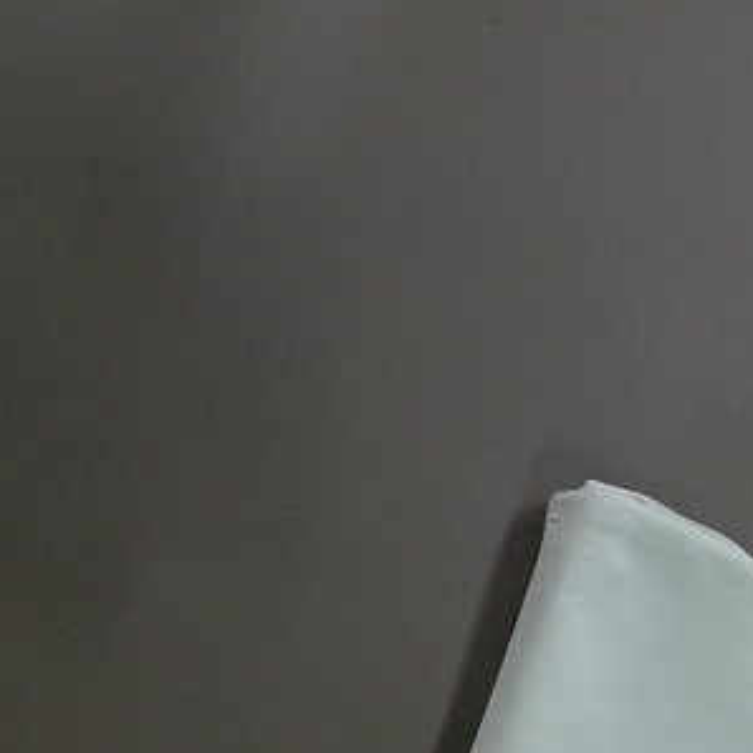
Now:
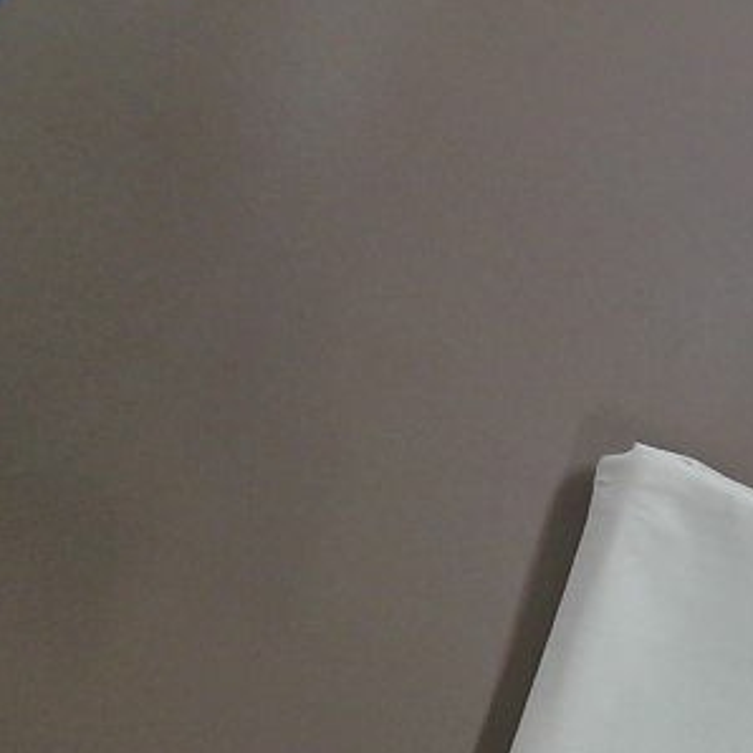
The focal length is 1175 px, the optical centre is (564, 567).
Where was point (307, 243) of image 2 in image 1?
[254, 278]
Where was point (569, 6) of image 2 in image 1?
[528, 39]
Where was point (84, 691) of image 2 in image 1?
[17, 732]
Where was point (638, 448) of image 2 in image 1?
[589, 485]
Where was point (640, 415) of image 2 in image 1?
[595, 450]
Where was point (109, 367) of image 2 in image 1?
[49, 404]
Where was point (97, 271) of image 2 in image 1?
[38, 307]
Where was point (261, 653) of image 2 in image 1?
[200, 693]
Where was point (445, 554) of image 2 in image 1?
[392, 592]
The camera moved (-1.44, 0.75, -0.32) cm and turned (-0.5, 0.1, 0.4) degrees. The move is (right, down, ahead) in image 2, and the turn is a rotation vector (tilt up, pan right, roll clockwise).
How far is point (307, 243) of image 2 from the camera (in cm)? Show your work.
Same point in image 1: (254, 278)
Lens distortion: small
With the camera's turn undone = (254, 278) rotated by (0.5, -0.1, -0.4) degrees = (249, 269)
Disparity in x = 249 - 307 = -58 px
Pixels from centre = 249 - 564 = -315 px
Depth = (focal length * move right - pixels from centre * move ahead) / disparity = (1175 * (-1.44) - (-315) * (-0.32)) / (-58) = (-1692 - 100.8) / (-58) = -1792.8 / (-58) = 30.9 cm
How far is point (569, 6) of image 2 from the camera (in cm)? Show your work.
Same point in image 1: (528, 39)
Lens distortion: small
With the camera's turn undone = (528, 39) rotated by (0.5, -0.1, -0.4) degrees = (522, 27)
Disparity in x = 522 - 569 = -47 px
Pixels from centre = 522 - 564 = -42 px
Depth = (focal length * move right - pixels from centre * move ahead) / disparity = (1175 * (-1.44) - (-42) * (-0.32)) / (-47) = (-1692 - 13.44) / (-47) = -1705.44 / (-47) = 36.3 cm
